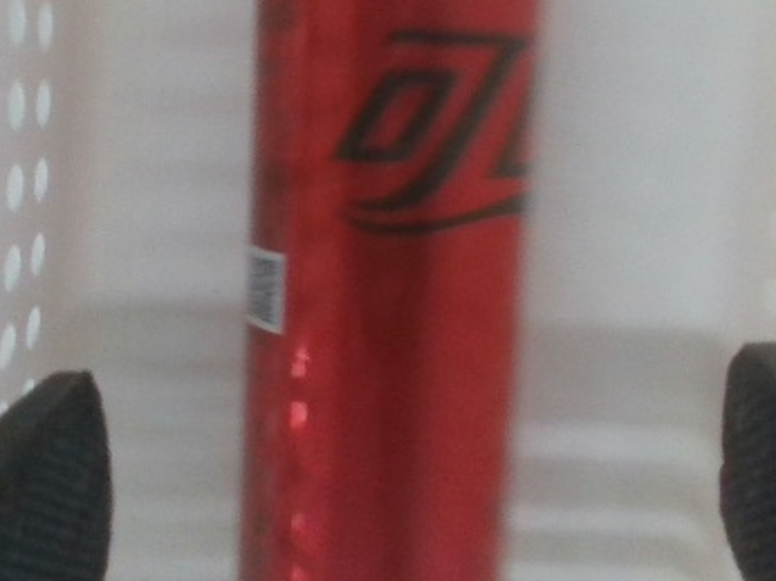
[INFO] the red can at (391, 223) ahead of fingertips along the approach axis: 6.2cm
